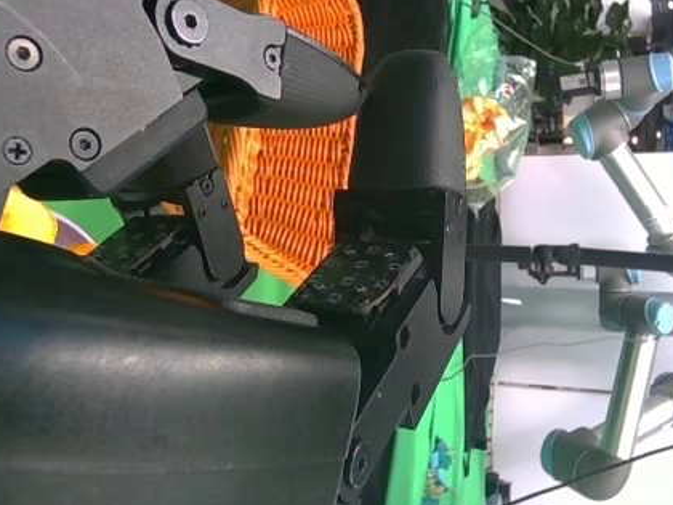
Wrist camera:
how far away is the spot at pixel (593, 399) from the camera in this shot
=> As far as I can tell, the spot at pixel (593, 399) is 175.2 centimeters from the camera.
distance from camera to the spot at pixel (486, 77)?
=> The depth of the spot at pixel (486, 77) is 102.4 centimeters.
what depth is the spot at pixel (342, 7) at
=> From the viewpoint of this photo, the spot at pixel (342, 7) is 56.3 centimeters away.
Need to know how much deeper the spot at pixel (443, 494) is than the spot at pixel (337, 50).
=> Subtracting the depth of the spot at pixel (337, 50) from that of the spot at pixel (443, 494) gives 34.6 centimeters.
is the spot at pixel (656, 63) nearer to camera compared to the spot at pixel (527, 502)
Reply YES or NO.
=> YES.
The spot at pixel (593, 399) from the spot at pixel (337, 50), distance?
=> A string stretched from the spot at pixel (593, 399) to the spot at pixel (337, 50) would measure 150.3 centimeters.
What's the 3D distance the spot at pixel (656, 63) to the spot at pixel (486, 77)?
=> As the crow flies, the spot at pixel (656, 63) to the spot at pixel (486, 77) is 34.0 centimeters.
